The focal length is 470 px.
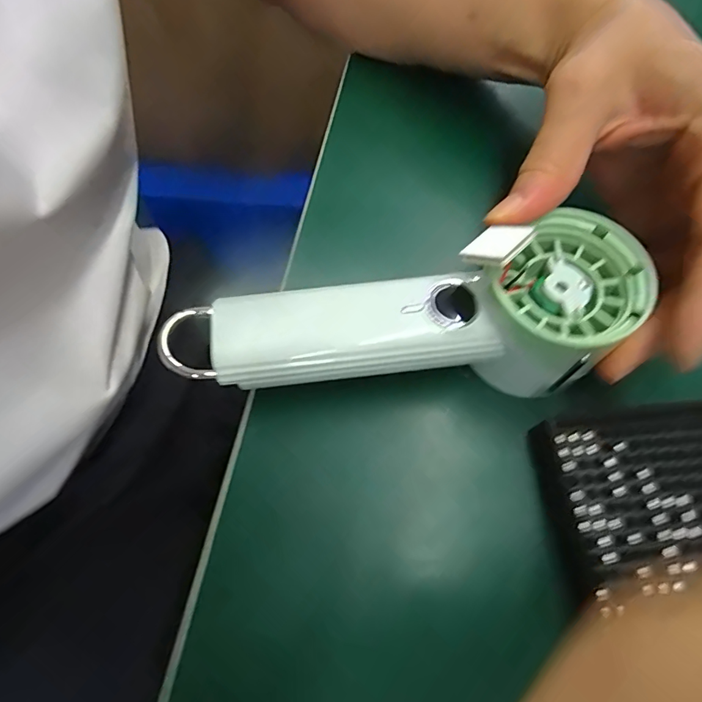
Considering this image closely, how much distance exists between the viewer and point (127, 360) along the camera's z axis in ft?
1.060

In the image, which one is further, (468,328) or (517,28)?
(517,28)

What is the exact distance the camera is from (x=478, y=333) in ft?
0.622

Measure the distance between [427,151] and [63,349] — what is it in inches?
10.34

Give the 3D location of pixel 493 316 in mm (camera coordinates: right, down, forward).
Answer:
(58, -14, 191)

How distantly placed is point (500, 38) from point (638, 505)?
0.237 m

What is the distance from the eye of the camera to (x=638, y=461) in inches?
7.68

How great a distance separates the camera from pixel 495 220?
189 millimetres

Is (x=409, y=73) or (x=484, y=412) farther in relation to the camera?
(x=409, y=73)

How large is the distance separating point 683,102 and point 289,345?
172 mm

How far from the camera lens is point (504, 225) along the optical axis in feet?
0.604

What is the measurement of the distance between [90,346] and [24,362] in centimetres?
4.3

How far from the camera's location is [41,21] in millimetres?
214

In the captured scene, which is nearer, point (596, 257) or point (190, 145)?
point (596, 257)

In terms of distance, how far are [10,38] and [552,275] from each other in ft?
0.834

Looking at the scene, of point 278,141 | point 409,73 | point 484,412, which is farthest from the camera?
point 278,141

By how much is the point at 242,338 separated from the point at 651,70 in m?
0.187

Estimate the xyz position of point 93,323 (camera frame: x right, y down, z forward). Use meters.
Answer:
(-0.156, -0.017, 0.286)

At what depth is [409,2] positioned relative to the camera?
0.281 m

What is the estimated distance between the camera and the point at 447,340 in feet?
0.617

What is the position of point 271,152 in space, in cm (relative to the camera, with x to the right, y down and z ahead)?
(-14.0, -35.0, 83.1)

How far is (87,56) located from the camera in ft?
0.768

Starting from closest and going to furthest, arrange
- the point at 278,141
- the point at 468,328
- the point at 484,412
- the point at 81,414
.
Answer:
the point at 468,328, the point at 484,412, the point at 81,414, the point at 278,141
